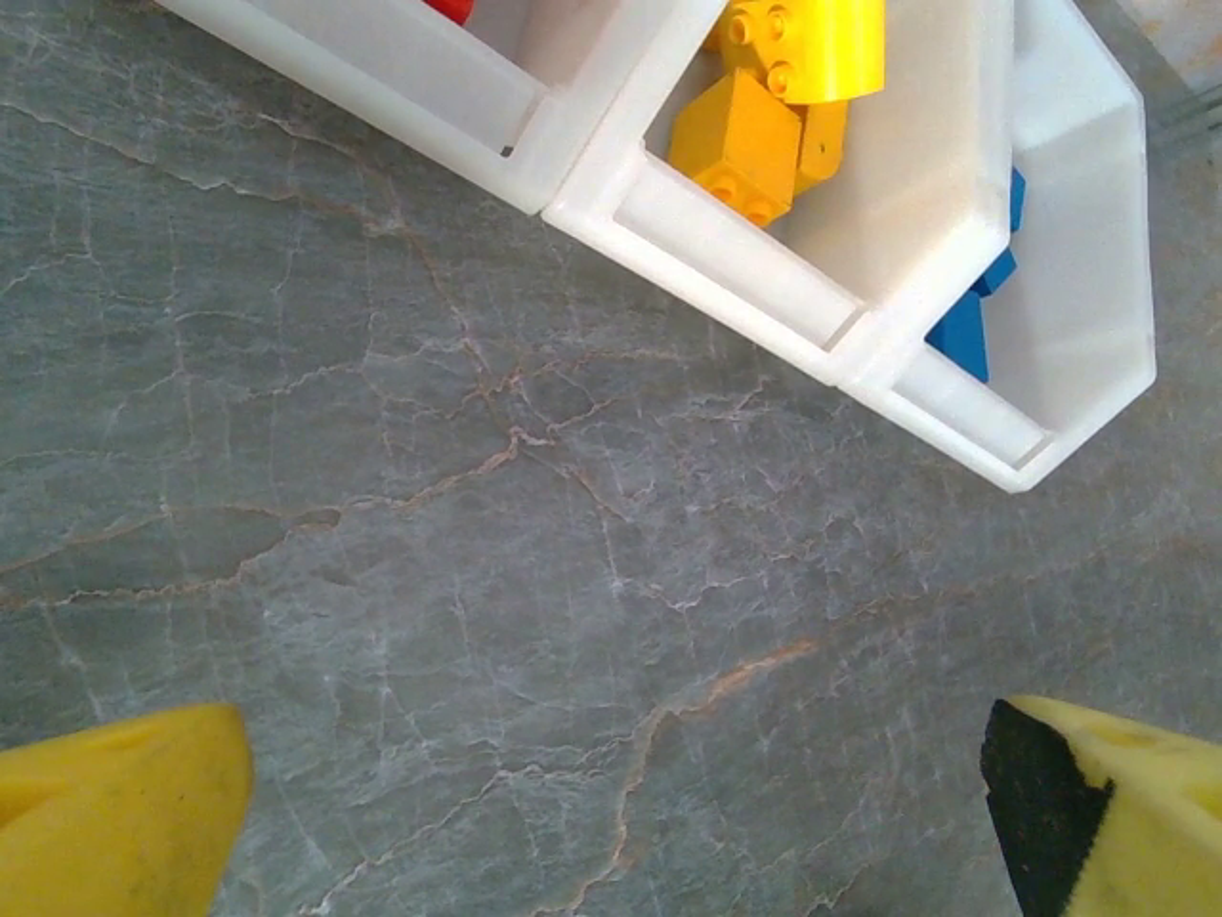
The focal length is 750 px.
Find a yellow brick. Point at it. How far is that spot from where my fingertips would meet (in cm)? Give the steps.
Where the fingertips would meet: at (611, 738), depth ≈ 9.4 cm
Yellow brick: at (736, 142), depth ≈ 23.5 cm
Ahead = object depth - fingertip depth = 23.5 - 9.4 = 14.1 cm
Right of the fingertips ≈ 4.1 cm
Down from the fingertips ≈ -13.5 cm
Straight-line distance = √(ahead² + right² + down²) = √(14.1² + 4.1² + (-13.5)²) = 19.9 cm
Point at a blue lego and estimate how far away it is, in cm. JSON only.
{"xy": [957, 335], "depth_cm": 29.5}
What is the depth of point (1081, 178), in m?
0.332
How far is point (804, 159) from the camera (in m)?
0.254
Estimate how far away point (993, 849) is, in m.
0.312
